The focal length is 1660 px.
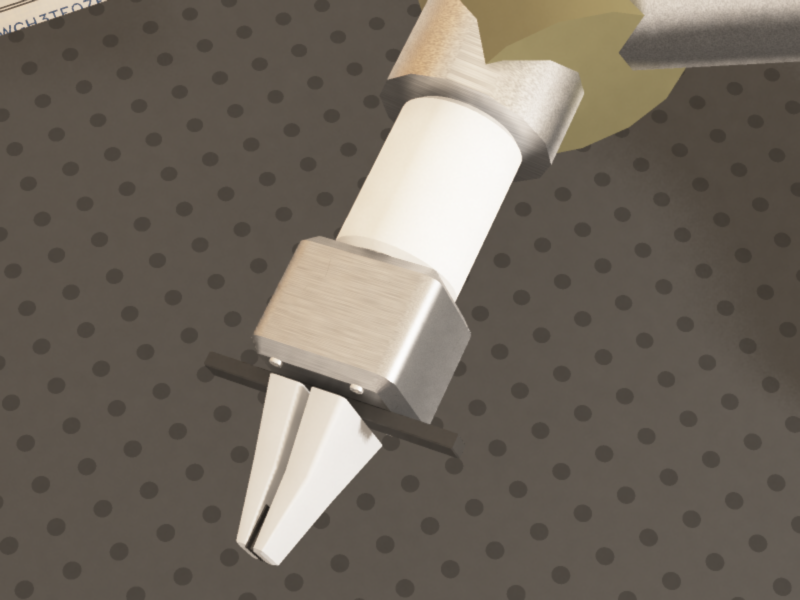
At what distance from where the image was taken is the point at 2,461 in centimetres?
73.6

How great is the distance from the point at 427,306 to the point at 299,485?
0.077 meters

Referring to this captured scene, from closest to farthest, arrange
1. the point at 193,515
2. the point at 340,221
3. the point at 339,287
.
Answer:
the point at 339,287 < the point at 193,515 < the point at 340,221

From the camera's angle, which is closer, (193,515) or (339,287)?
(339,287)

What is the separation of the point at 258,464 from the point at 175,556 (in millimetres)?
145

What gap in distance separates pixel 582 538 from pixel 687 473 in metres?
0.057

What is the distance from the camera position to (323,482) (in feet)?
1.939

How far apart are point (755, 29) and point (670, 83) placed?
65mm

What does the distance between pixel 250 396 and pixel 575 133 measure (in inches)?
7.62

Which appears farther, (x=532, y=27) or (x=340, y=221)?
(x=340, y=221)

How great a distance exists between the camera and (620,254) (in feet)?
2.588

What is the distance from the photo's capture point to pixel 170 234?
2.590 ft

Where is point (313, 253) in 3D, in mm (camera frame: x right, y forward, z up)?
(-32, 608, 17)

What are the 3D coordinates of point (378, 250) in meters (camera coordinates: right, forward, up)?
(-0.008, 0.605, 0.018)

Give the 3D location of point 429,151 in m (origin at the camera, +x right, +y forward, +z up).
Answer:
(0.011, 0.615, 0.055)

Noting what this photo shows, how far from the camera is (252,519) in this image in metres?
0.584

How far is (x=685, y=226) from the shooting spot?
0.796 m

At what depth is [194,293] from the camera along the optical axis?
77.5 centimetres

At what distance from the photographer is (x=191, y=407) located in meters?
0.749

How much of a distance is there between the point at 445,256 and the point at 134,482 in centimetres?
20.7

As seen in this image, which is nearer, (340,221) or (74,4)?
(340,221)

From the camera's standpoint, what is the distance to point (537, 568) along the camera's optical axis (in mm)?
718

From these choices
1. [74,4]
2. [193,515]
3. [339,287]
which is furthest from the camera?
[74,4]
